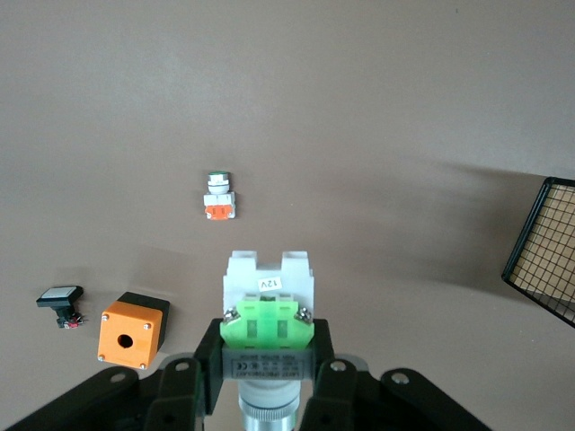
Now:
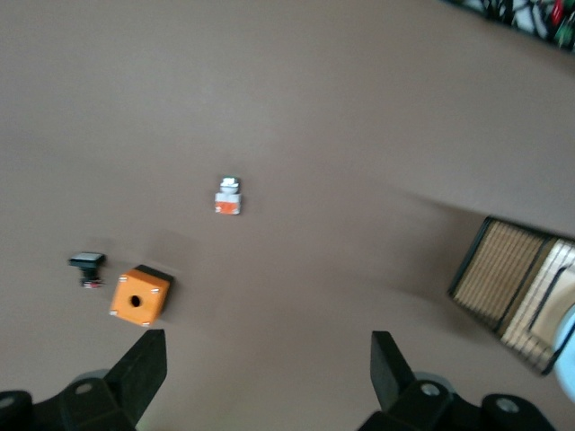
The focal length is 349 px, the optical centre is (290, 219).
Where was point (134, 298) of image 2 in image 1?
[123, 338]
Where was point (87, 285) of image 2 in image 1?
[64, 325]
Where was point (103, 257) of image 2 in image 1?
[79, 290]
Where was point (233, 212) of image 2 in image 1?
[227, 216]
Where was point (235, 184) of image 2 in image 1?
[226, 181]
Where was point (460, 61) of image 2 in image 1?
out of view
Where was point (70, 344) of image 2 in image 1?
[59, 394]
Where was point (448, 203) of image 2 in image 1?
[495, 168]
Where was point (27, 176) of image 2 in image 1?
out of view
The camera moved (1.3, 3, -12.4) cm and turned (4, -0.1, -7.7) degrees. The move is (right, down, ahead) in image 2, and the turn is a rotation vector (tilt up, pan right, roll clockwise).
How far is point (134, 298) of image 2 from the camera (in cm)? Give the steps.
Same point in image 1: (123, 338)
Lens distortion: small
Corrected for the turn = (123, 338) rotated by (-4, 0.1, 7.7) degrees = (103, 341)
Parallax in y = 341 − 298 = 43 px
Pixels from centre = 341 − 219 = 122 px
Depth = (focal length × move down − pixels from centre × move ahead) ÷ parallax = (349 × 3 − 122 × (-12.4)) ÷ 43 = (1047 − (-1512.8)) ÷ 43 = 2559.8 ÷ 43 = 59.5 cm
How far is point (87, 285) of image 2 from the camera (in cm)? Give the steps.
Same point in image 1: (64, 325)
Lens distortion: small
Corrected for the turn = (64, 325) rotated by (-4, 0.1, 7.7) degrees = (46, 320)
Parallax in x = 46 − 87 = -41 px
Pixels from centre = 46 − 290 = -244 px
Depth = (focal length × move right − pixels from centre × move ahead) ÷ parallax = (349 × 1.3 − (-244) × (-12.4)) ÷ (-41) = (453.7 − 3025.6) ÷ (-41) = -2571.9 ÷ (-41) = 62.7 cm
